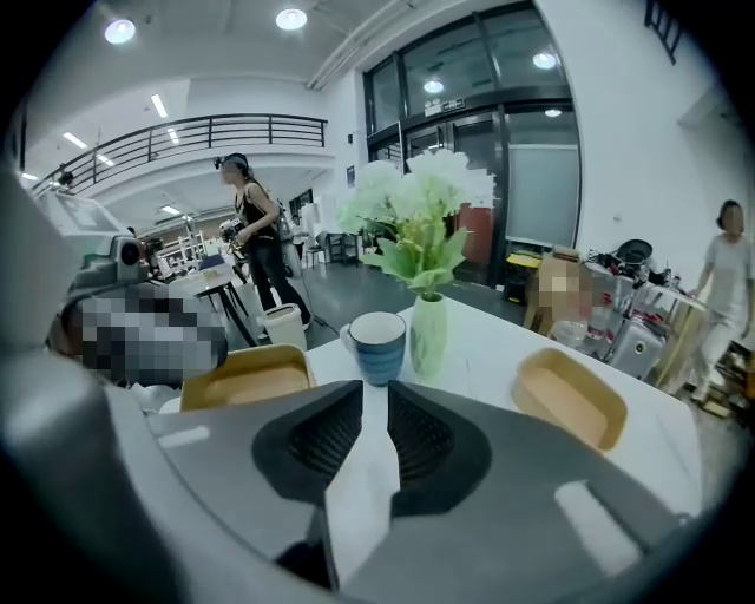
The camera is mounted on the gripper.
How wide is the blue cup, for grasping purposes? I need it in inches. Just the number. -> 2.4
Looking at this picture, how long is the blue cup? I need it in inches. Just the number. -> 4.2
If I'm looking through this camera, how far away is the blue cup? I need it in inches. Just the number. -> 8.0
